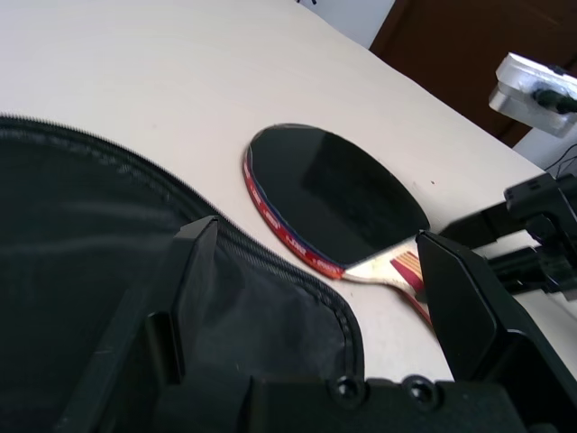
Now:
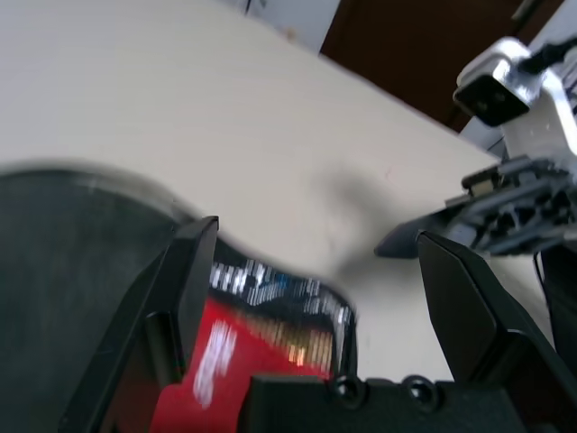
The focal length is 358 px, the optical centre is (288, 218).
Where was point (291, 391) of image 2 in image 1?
on the gripper
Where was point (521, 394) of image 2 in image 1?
on the gripper
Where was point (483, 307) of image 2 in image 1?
on the gripper
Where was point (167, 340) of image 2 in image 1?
on the gripper
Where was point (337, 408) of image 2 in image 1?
on the gripper
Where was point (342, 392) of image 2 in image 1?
on the gripper
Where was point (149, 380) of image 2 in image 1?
on the gripper
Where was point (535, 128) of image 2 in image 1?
out of view
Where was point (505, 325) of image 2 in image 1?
on the gripper
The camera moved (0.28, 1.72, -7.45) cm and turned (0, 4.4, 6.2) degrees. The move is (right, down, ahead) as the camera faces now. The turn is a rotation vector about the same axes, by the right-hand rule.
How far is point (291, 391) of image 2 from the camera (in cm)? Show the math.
Match in image 1: it moves with the camera, so can't triangulate
Depth ≈ 5.9 cm
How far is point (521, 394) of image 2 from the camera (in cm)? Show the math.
Match in image 1: it moves with the camera, so can't triangulate
Depth ≈ 7.7 cm
